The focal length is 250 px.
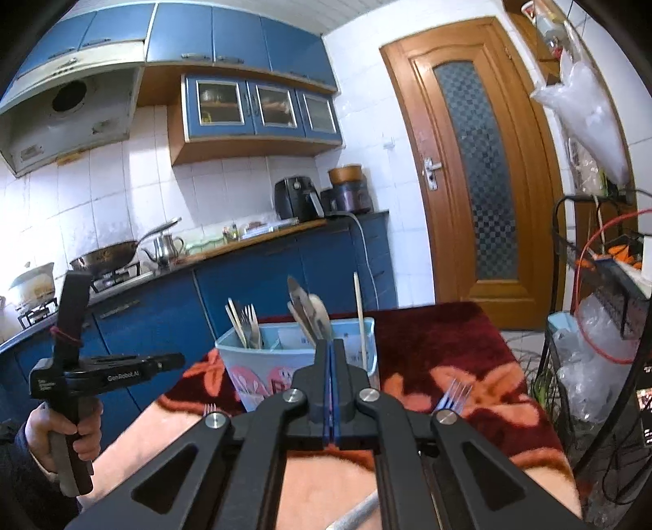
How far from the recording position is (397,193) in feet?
4.803

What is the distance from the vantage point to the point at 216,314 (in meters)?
0.808

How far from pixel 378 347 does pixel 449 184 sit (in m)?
1.140

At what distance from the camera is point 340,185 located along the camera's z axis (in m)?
1.448

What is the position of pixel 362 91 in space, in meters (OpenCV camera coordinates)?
(0.241, -1.289, 1.308)

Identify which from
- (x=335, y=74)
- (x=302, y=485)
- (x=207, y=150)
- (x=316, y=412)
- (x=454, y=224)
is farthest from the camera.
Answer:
(x=335, y=74)

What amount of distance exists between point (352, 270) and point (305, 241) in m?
0.361

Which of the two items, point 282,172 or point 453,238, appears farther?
point 282,172

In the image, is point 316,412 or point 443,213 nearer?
point 316,412

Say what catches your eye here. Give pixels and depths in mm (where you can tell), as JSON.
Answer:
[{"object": "wooden door", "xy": [477, 163], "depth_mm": 1032}, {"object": "fork", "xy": [452, 394], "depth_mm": 264}, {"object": "wire rack", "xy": [617, 280]}]

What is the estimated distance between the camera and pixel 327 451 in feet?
0.728

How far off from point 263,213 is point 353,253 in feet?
2.036

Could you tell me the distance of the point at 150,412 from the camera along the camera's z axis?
0.309 metres

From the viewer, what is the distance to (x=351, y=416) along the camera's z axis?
0.242 feet

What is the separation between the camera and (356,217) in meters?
1.325

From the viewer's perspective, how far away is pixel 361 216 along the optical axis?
1.360 m

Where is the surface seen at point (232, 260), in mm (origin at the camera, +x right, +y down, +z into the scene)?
(-334, -82, 845)

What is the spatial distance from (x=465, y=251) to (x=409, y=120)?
815 millimetres
